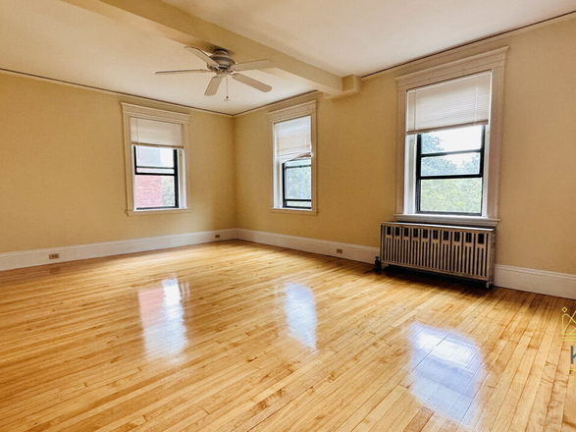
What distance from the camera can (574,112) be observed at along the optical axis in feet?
10.1

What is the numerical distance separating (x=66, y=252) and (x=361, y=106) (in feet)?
18.0

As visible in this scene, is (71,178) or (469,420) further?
(71,178)

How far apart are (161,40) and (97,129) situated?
8.77ft

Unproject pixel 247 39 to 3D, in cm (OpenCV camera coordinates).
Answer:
(-47, -206, 355)

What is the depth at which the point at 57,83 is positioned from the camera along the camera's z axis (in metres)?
4.96

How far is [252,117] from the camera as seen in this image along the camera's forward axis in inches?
269

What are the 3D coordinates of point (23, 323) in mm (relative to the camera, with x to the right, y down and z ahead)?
(-2447, 994, 2834)

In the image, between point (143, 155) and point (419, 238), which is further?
point (143, 155)

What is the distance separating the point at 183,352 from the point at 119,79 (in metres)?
4.53

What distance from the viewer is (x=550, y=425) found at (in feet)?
4.93

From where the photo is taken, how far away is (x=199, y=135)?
22.2 ft

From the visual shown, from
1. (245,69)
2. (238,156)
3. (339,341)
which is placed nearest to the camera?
(339,341)

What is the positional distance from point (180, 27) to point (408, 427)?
369cm

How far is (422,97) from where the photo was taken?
414cm

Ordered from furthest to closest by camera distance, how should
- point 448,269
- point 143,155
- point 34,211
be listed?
point 143,155, point 34,211, point 448,269

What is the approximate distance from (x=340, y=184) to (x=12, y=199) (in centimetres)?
517

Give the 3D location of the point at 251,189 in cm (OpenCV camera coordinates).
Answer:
(-84, -63, 706)

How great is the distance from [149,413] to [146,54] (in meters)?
4.06

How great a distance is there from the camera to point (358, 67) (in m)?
4.41

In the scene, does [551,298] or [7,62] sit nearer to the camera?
[551,298]

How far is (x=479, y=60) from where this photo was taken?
3614 millimetres

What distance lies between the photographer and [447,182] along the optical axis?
4079 mm
